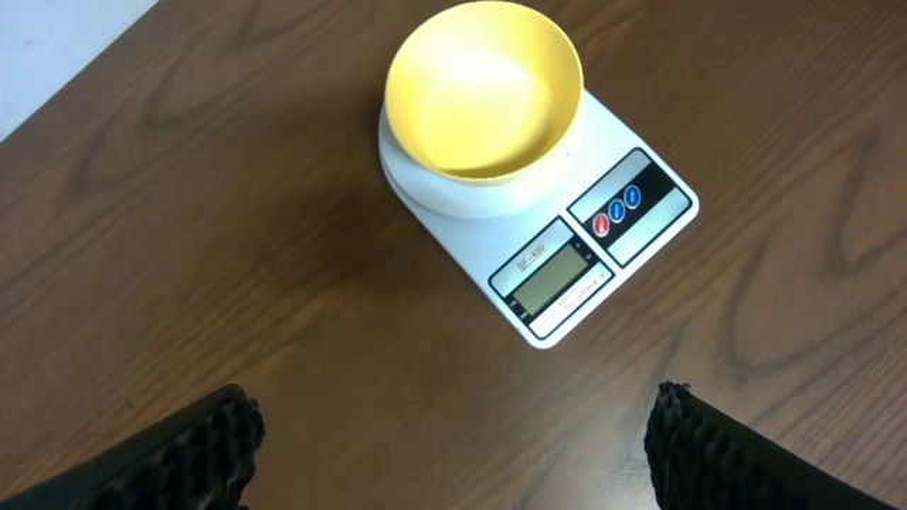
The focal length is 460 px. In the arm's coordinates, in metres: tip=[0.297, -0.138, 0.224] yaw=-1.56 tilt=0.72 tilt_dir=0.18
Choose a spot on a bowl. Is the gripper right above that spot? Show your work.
Bowl: pixel (483, 87)
Going straight down, the gripper lands at: (504, 385)
Offset right in the image ≈ -0.009 m
Offset up in the image ≈ 0.200 m
Image right, in the arm's axes = (cos(yaw), sin(yaw)) = (cos(-1.56), sin(-1.56)) = (0.011, -1.000)
Image up, in the arm's axes = (-sin(yaw), cos(yaw)) = (1.000, 0.011)
Move = offset right × image right + offset up × image up = -0.009 × (0.011, -1.000) + 0.200 × (1.000, 0.011) = (0.200, 0.011) m
Goal = tip + move = (0.297, -0.138) + (0.200, 0.011) = (0.497, -0.127) m
Length of the move = √(0.200² + 0.011²) = 0.200 m
Lined up (within 0.02 m)? 0.200 ≥ 0.02, so no
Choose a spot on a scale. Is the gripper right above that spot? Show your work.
Scale: pixel (569, 242)
Going straight down, the gripper lands at: (504, 385)
Offset right in the image ≈ 0.046 m
Offset up in the image ≈ 0.095 m
Image right, in the arm's axes = (cos(yaw), sin(yaw)) = (cos(-1.56), sin(-1.56)) = (0.011, -1.000)
Image up, in the arm's axes = (-sin(yaw), cos(yaw)) = (1.000, 0.011)
Move = offset right × image right + offset up × image up = 0.046 × (0.011, -1.000) + 0.095 × (1.000, 0.011) = (0.096, -0.045) m
Goal = tip + move = (0.297, -0.138) + (0.096, -0.045) = (0.393, -0.183) m
Length of the move = √(0.096² + (-0.045)²) = 0.106 m
Lined up (within 0.02 m)? 0.106 ≥ 0.02, so no
